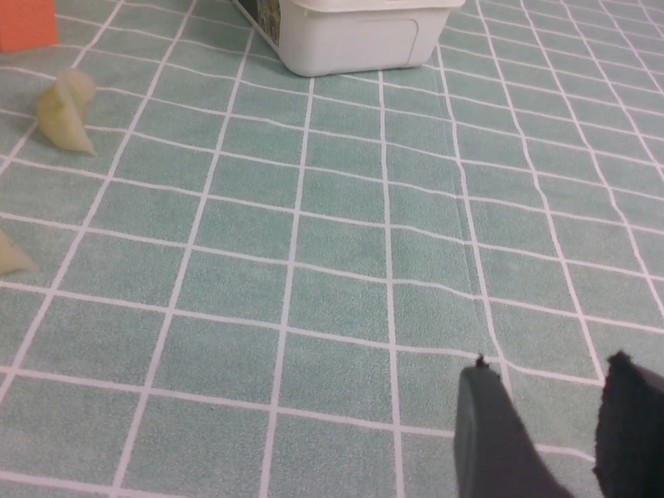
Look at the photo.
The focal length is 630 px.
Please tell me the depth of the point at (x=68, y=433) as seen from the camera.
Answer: 0.217 m.
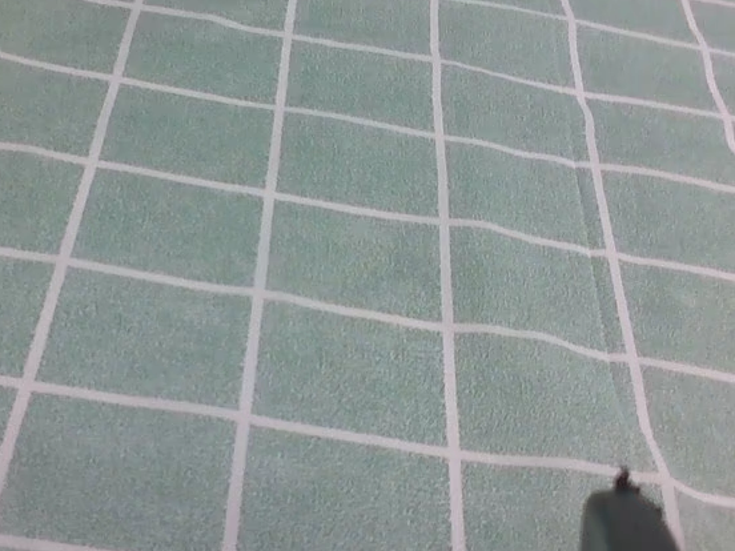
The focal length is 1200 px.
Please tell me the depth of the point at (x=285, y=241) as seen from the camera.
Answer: 0.316 m.
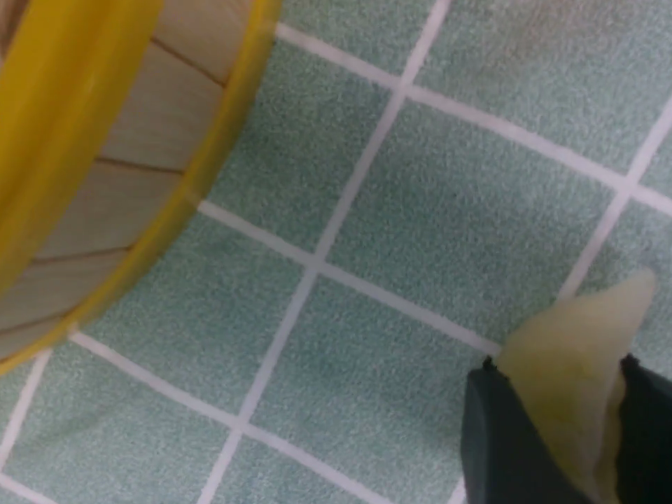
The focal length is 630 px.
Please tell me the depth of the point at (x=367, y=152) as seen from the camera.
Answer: 0.134 m.
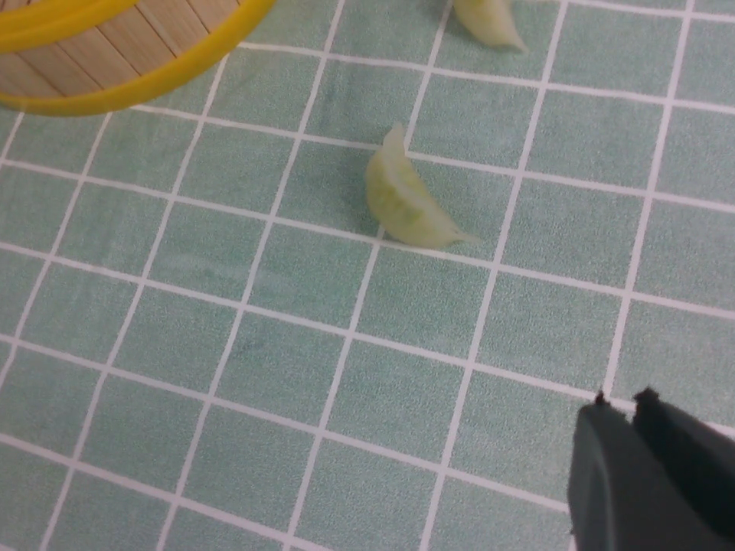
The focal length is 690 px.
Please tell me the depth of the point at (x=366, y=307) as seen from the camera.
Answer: 0.281 m.
